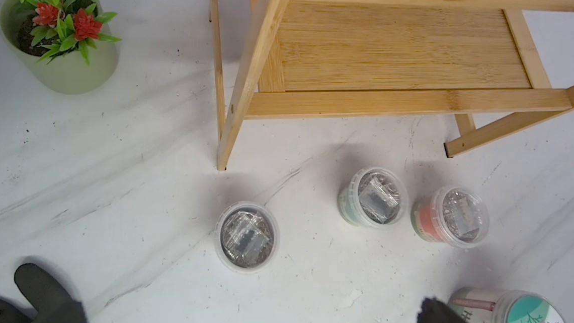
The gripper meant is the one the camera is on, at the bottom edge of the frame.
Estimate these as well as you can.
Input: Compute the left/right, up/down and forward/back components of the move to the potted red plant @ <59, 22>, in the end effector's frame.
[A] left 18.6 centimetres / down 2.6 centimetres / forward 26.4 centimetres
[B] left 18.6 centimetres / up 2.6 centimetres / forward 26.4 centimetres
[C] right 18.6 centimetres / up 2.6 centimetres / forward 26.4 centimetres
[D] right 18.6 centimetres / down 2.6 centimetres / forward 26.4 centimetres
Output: [B]
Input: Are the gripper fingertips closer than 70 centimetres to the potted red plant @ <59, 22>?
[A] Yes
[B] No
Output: [A]
